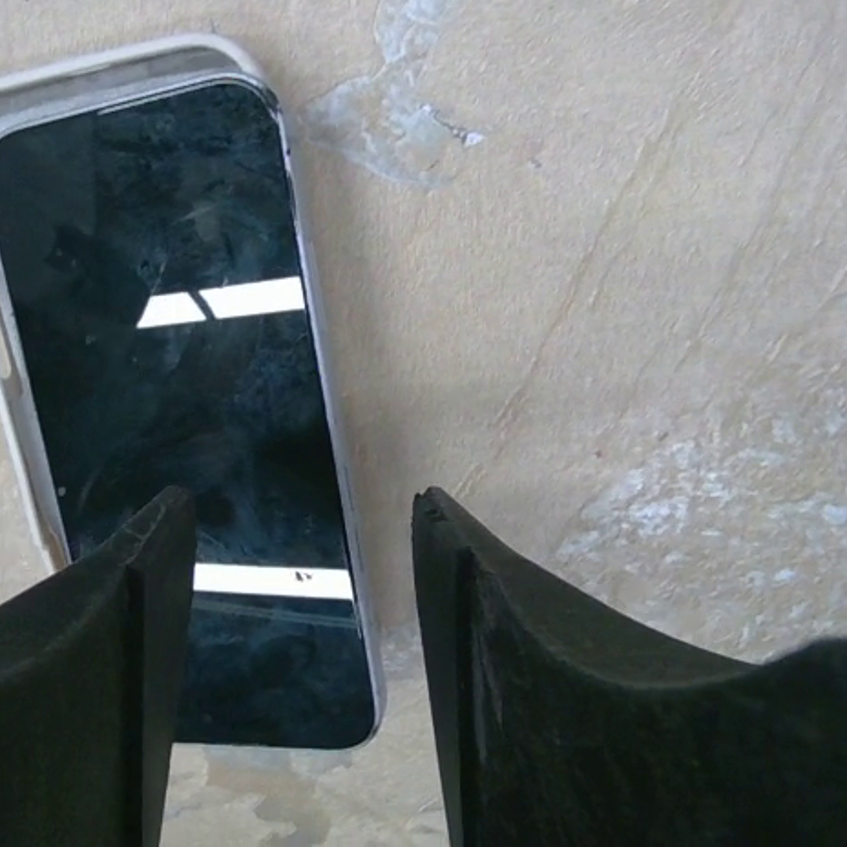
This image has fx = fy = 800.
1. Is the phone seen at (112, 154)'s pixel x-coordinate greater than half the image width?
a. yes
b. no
b
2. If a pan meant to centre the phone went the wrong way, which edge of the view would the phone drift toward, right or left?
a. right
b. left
b
